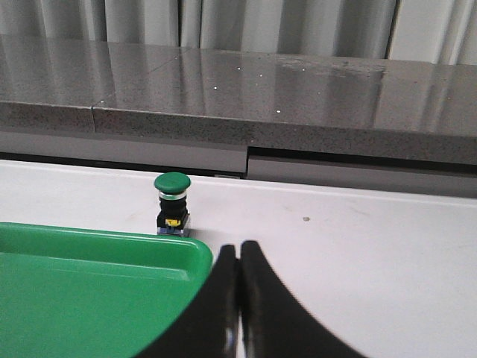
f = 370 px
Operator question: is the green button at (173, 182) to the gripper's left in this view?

Yes.

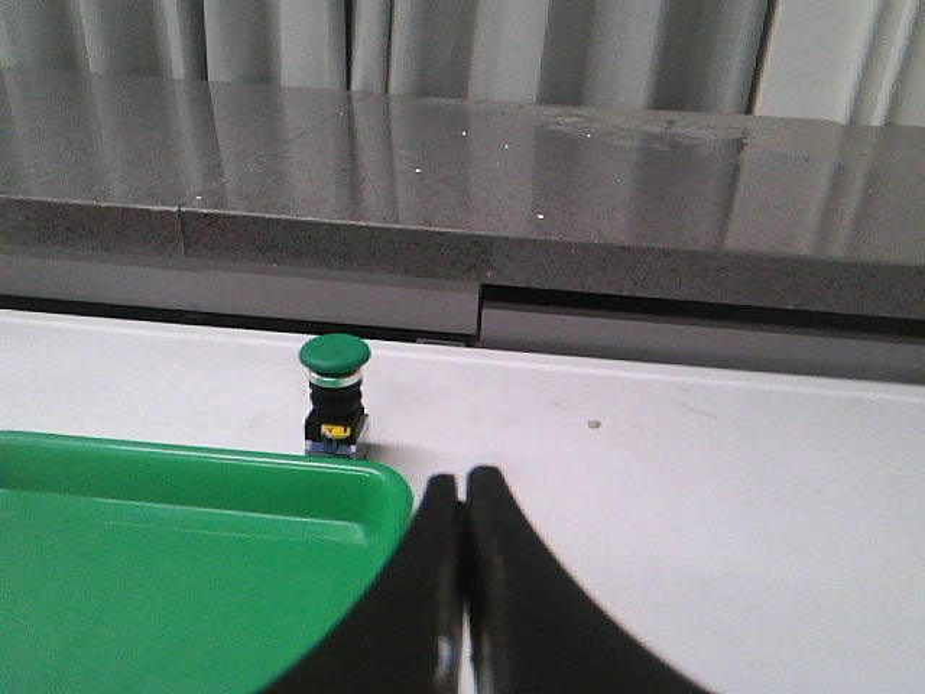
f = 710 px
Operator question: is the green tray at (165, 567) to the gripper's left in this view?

Yes.

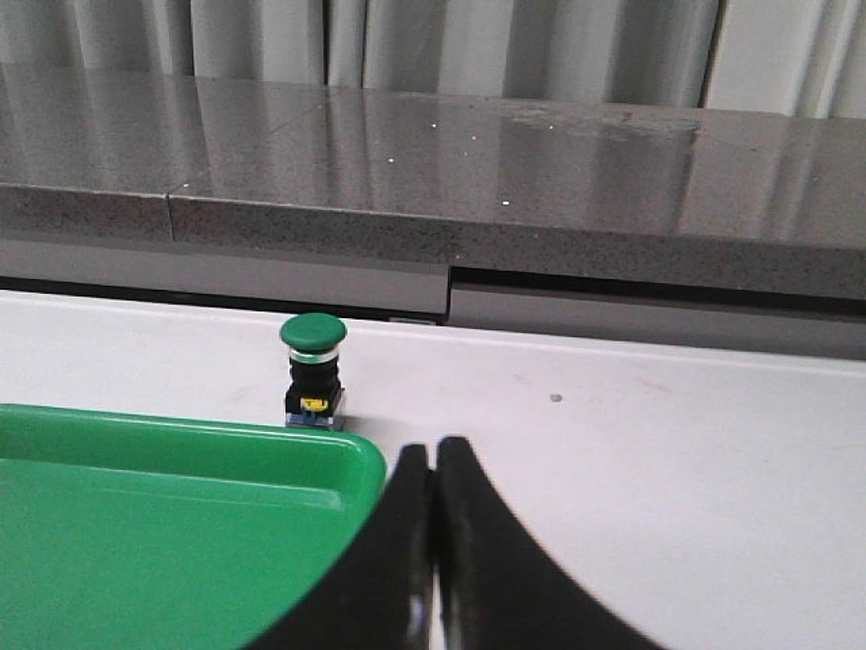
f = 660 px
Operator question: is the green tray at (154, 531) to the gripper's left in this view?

Yes.

